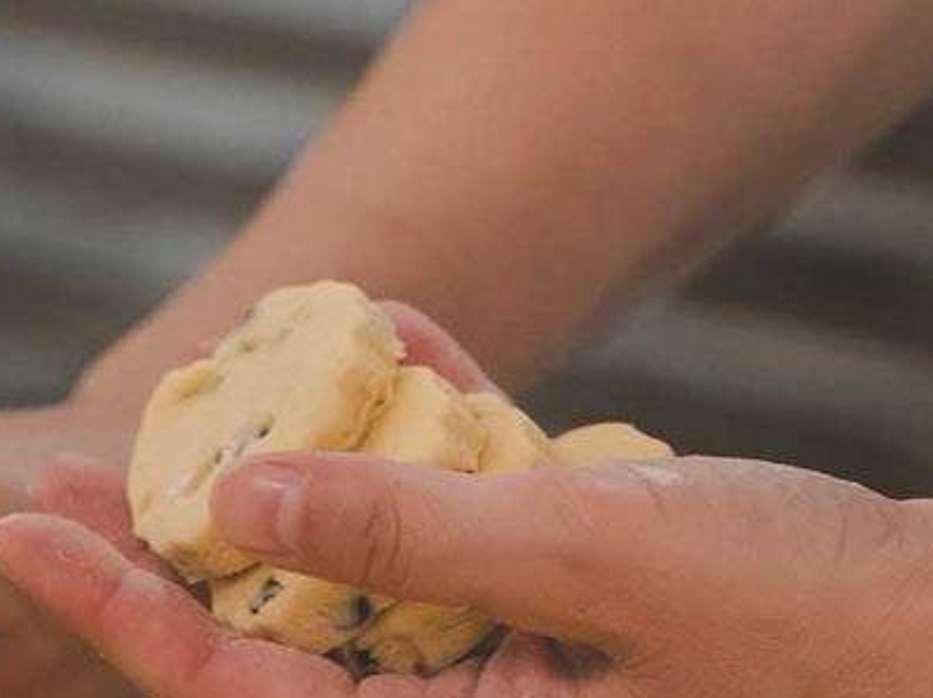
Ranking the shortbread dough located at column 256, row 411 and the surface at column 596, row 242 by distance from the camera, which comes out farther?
surface at column 596, row 242
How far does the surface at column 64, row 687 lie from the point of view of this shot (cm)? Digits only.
107.8
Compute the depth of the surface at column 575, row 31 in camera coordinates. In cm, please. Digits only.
111.5
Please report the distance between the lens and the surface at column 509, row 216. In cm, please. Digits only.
111.2
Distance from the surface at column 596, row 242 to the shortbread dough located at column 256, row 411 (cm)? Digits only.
17.7
